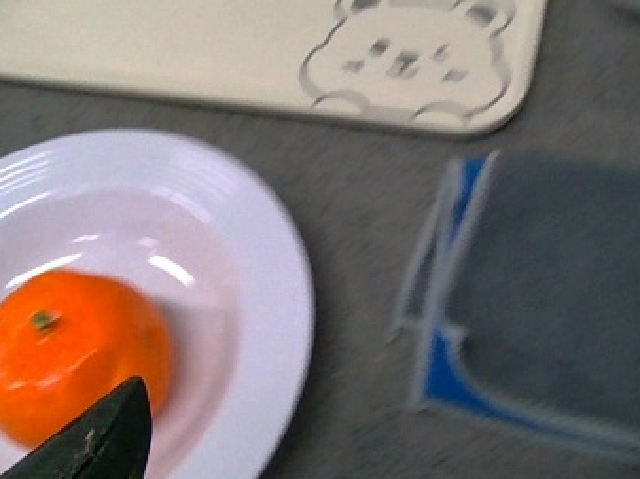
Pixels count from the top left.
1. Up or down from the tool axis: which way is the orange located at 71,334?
The gripper should go down.
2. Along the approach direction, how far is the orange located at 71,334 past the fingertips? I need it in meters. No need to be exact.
It's 0.15 meters.
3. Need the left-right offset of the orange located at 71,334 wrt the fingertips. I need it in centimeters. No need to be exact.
Just about 13 centimeters to the left.
